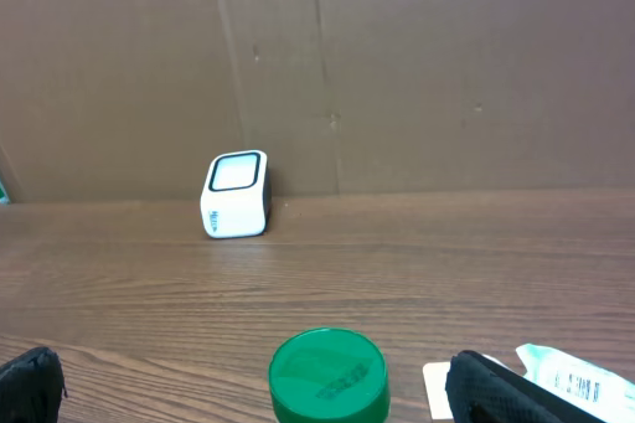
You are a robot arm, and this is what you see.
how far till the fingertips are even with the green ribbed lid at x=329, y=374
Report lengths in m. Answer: 0.093
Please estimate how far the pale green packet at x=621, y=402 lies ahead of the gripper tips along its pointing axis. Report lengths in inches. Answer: 3.1
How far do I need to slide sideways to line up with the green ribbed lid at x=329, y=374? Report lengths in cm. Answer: right: 3.8
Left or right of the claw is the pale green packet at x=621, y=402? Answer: right
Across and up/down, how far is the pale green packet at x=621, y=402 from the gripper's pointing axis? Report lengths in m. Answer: right: 0.188 and down: 0.100
